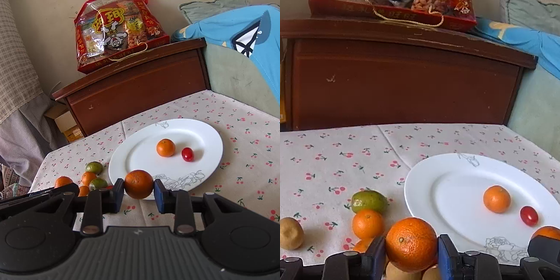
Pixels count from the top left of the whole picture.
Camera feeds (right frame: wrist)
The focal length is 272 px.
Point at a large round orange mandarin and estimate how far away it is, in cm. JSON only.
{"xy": [411, 244], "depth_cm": 14.2}
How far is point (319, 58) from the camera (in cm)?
37.3
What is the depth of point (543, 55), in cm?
46.2
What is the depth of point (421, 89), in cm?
46.1
